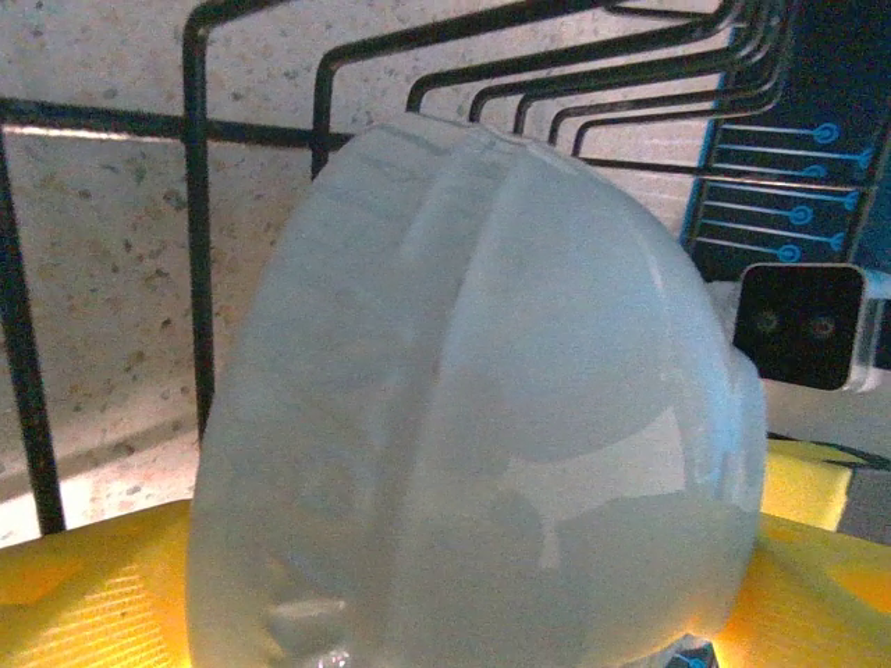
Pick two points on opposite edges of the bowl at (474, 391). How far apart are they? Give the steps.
Actual size ≈ 7.7 cm
Edge pixels: (219, 391), (762, 391)
Size in the image = 762 - 219 = 543 px
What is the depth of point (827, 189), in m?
0.489
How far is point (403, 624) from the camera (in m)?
0.062
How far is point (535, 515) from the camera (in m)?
0.064
